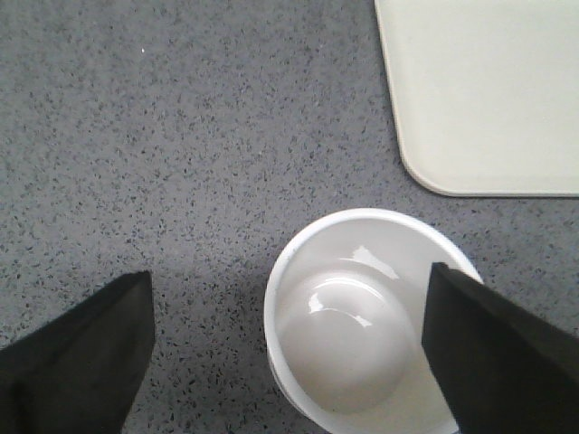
pixel (517,370) camera depth (cm)	7.5
pixel (10,383) camera depth (cm)	6.1
pixel (527,46) camera depth (cm)	37.4
pixel (562,74) camera depth (cm)	36.2
pixel (507,363) camera depth (cm)	7.8
pixel (23,297) camera depth (cm)	25.6
